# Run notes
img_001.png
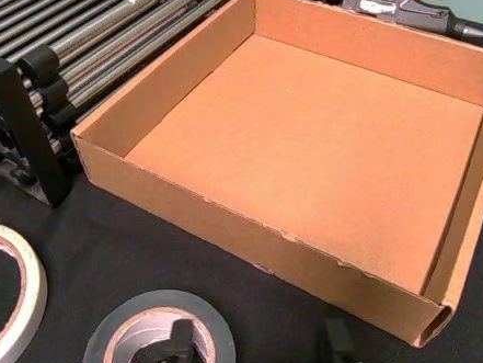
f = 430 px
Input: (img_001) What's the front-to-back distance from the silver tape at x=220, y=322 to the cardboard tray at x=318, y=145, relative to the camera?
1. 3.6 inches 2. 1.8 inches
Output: 1.
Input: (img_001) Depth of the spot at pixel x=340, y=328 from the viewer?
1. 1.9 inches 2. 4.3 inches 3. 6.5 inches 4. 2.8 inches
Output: 3.
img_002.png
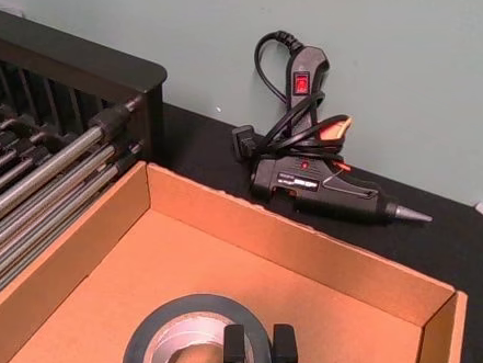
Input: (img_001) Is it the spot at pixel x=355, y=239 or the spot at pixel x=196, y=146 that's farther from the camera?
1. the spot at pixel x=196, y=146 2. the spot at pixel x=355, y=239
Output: 1.
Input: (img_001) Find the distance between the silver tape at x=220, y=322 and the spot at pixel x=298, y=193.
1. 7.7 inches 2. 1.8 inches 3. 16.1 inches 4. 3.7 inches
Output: 4.
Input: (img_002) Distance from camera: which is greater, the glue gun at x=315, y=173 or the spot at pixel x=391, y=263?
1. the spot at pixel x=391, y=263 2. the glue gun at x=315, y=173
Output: 2.
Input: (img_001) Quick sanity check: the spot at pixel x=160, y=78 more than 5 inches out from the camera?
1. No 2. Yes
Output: 2.
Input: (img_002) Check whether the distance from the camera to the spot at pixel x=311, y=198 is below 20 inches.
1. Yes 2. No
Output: 1.
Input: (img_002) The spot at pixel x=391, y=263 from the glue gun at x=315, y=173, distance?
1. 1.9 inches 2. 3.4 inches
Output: 2.
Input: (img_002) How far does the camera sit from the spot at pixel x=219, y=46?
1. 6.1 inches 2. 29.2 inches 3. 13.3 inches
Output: 3.
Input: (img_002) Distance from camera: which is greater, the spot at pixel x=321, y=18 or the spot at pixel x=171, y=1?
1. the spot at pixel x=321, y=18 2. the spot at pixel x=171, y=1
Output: 2.
